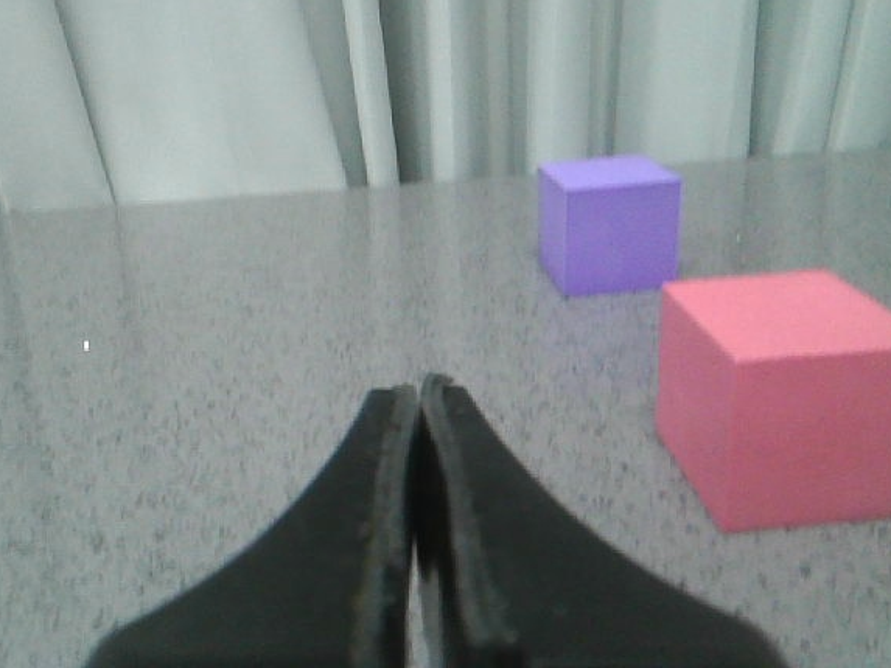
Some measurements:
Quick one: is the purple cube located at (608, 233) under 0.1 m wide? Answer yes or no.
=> yes
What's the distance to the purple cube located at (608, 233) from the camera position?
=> 39.8 cm or so.
